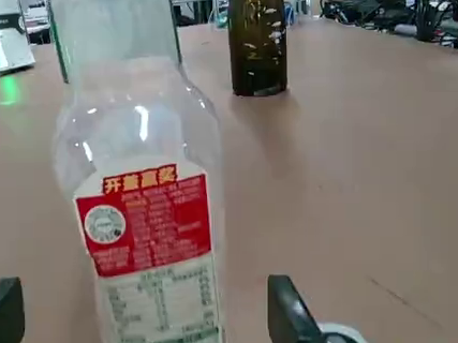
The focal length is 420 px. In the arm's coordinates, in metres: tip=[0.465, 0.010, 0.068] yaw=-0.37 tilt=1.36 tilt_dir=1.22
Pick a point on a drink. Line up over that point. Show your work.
Drink: at (138, 196)
Where the gripper would land: (149, 277)
Error right in the picture ~ 0.003 m
Error up in the picture ~ -0.016 m (measured in the arm's xy plane; from this camera angle, the point appears above the landing spot)
Picture right, in the arm's axes = (cos(yaw), sin(yaw)) = (cos(-0.37), sin(-0.37)) = (0.932, -0.362)
Picture up, in the arm's axes = (-sin(yaw), cos(yaw)) = (0.362, 0.932)
Move = error right * picture right + error up * picture up = 0.003 * (0.932, -0.362) + (-0.016) * (0.362, 0.932) = (-0.003, -0.016) m
Target = tip + move = (0.465, 0.010) + (-0.003, -0.016) = (0.462, -0.006) m
Length of the move = sqrt((-0.003)**2 + (-0.016)**2) = 0.016 m
Lined up before the move (within 0.02 m)? 0.016 < 0.02, so yes
